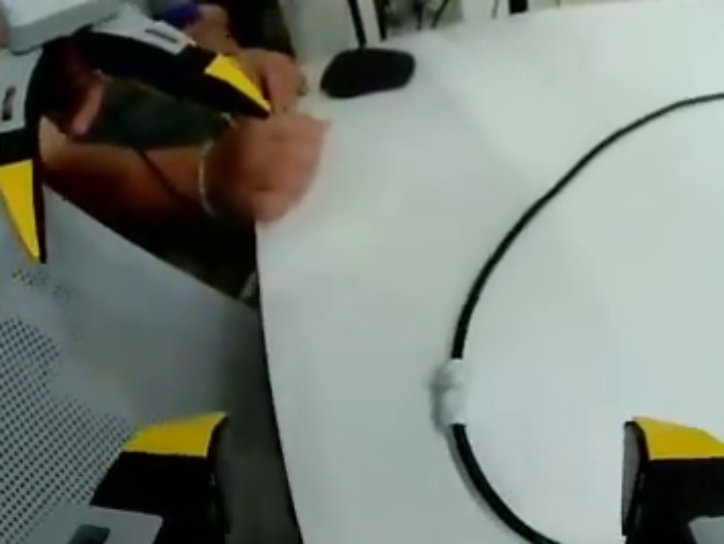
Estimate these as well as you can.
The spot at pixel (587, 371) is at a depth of 21.1cm.
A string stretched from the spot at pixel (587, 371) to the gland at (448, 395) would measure 7.8cm.
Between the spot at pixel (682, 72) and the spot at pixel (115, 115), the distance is 71.2cm.
